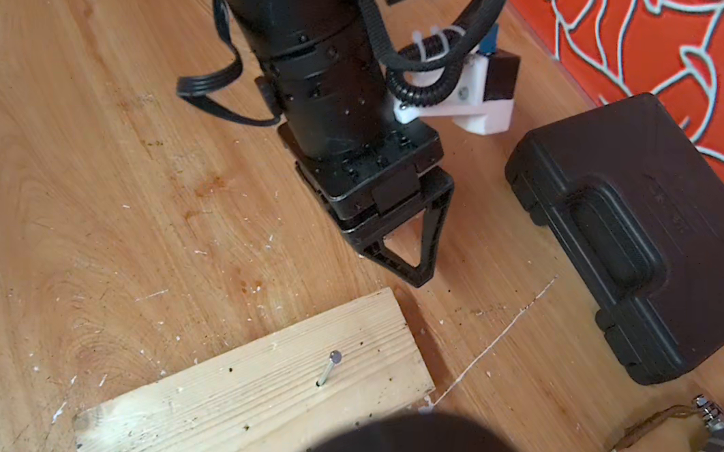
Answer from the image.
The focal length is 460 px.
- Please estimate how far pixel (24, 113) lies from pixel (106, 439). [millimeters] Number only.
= 273
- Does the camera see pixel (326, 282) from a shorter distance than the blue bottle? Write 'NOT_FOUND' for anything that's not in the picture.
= NOT_FOUND
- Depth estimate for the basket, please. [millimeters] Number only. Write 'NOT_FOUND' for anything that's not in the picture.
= NOT_FOUND
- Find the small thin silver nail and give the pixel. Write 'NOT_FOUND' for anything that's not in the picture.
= (328, 367)
